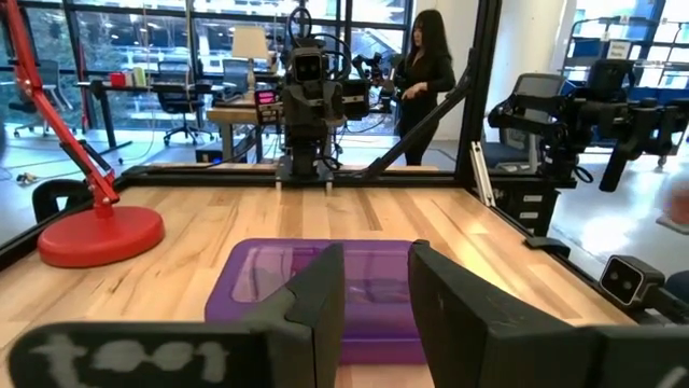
### Depth to the spot at pixel column 445, row 101, please. No need to be exact. Say it as you would aloud.
seventy-four centimetres

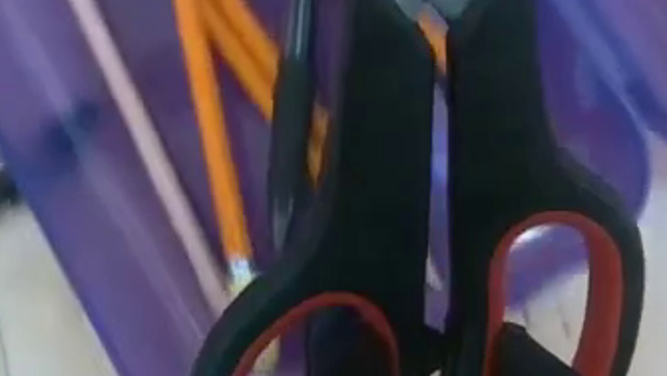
### Depth to the spot at pixel column 530, row 144, please. No need to be exact. Say it as you would aloud.
nine centimetres

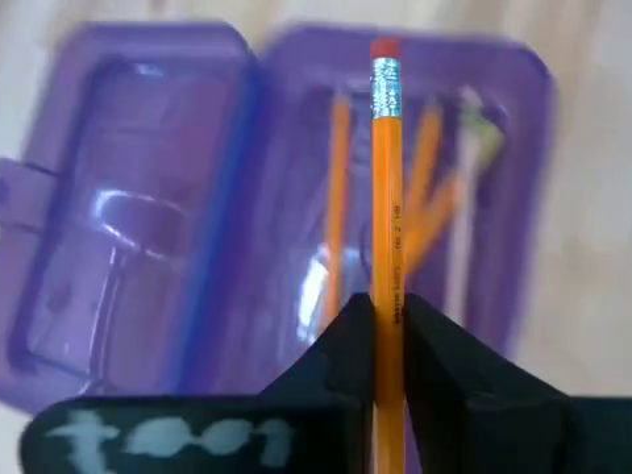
### Depth to the spot at pixel column 631, row 320, please. No need to be exact. Say it as you would aloud.
eighteen centimetres

